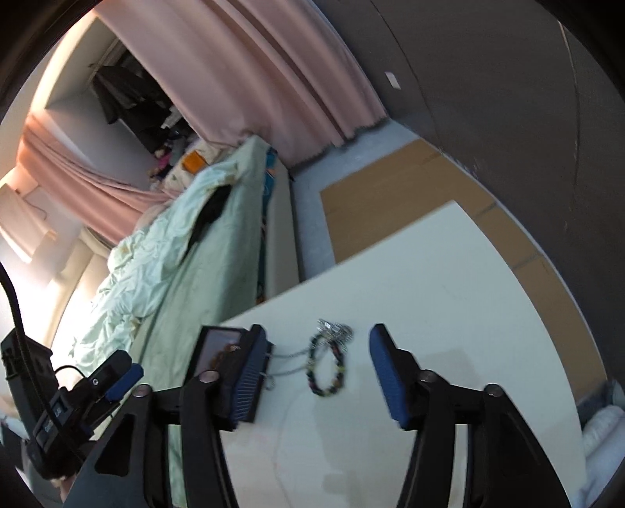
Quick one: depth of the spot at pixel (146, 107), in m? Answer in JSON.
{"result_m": 1.353}
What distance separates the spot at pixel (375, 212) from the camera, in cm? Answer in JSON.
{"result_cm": 97.3}
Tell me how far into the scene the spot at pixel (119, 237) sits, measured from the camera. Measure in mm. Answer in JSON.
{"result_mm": 1668}
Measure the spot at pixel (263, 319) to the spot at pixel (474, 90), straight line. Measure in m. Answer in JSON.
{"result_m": 0.764}
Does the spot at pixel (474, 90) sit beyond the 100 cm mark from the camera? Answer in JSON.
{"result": false}
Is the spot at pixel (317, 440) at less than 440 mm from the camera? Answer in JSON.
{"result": true}
